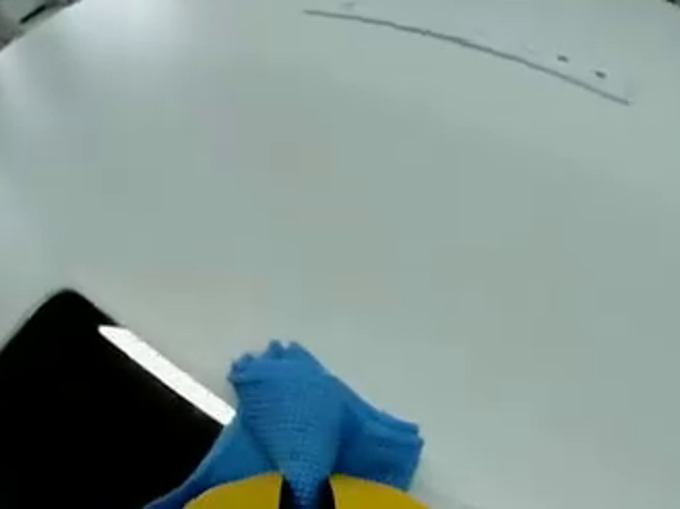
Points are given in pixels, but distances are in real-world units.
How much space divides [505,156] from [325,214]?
109 mm

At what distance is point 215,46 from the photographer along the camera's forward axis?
12.85 inches

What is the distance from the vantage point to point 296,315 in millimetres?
167

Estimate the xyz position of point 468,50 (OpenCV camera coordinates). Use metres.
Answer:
(0.105, -0.161, 0.310)

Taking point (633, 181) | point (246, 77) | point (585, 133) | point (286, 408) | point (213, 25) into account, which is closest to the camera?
point (286, 408)

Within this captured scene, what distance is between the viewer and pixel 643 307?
16.6 centimetres

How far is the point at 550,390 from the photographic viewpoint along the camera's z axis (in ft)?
0.477

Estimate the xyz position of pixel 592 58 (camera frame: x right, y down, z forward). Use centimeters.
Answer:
(23.4, -17.9, 32.1)

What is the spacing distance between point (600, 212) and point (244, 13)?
355 mm

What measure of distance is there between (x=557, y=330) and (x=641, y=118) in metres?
0.222

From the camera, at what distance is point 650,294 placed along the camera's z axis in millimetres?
170

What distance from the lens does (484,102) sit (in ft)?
0.857

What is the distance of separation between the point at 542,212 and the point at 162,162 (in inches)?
8.08

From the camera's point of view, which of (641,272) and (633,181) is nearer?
(641,272)

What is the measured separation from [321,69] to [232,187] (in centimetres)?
13.0

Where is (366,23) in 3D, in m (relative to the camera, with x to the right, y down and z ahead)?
(0.028, -0.201, 0.344)

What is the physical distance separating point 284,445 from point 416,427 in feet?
0.138

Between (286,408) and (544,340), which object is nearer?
(286,408)

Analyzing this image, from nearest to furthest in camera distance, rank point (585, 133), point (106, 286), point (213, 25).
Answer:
1. point (106, 286)
2. point (585, 133)
3. point (213, 25)

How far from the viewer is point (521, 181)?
0.703 ft

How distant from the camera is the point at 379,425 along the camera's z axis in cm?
11.5

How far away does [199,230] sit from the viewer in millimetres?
196

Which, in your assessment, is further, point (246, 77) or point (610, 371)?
point (246, 77)
